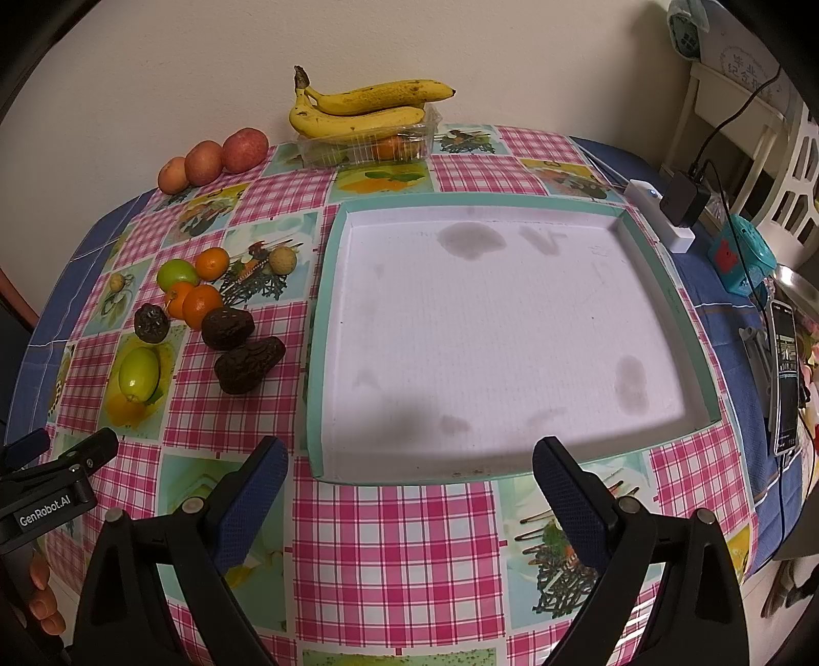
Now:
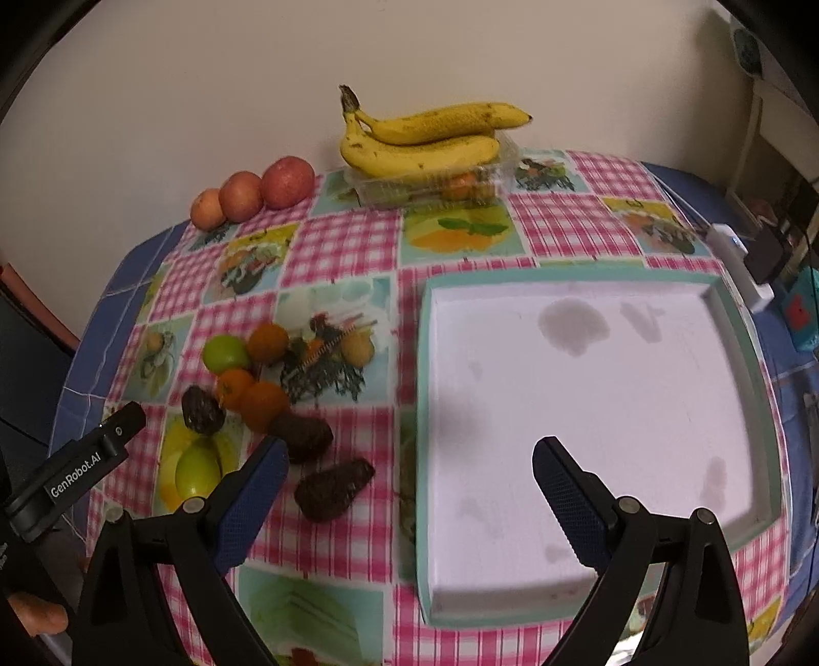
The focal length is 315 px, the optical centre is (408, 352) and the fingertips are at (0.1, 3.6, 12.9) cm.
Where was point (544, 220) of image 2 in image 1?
[458, 171]
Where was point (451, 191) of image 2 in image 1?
[376, 148]
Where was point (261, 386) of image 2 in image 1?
[201, 287]
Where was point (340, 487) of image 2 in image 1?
[252, 357]
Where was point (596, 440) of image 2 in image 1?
[490, 328]
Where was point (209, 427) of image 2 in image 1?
[155, 331]
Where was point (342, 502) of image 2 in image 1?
[254, 370]
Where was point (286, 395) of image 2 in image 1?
[222, 301]
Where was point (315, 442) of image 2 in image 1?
[237, 329]
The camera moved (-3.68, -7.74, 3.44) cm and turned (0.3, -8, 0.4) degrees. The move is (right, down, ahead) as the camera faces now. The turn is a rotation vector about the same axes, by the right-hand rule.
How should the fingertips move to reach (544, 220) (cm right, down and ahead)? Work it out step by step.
Match in image 1: (458, 171)
Lens distortion: too large to triangulate
Depth ~ 27.8 cm
Right of the camera ~ 13.9 cm
Down from the camera ~ -13.4 cm
Offset = (right, down, depth) - fingertips = (13.9, -13.4, 27.8) - (0.1, 3.6, 12.9) = (13.8, -17.0, 14.9) cm
If I closed now, would that point be between the fingertips? no
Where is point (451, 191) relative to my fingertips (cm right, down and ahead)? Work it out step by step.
Match in image 1: (376, 148)
Lens distortion: too large to triangulate
Depth ~ 29.0 cm
Right of the camera ~ 4.5 cm
Down from the camera ~ -16.4 cm
Offset = (right, down, depth) - fingertips = (4.5, -16.4, 29.0) - (0.1, 3.6, 12.9) = (4.4, -20.0, 16.1) cm
If I closed now, would that point be between the fingertips? no
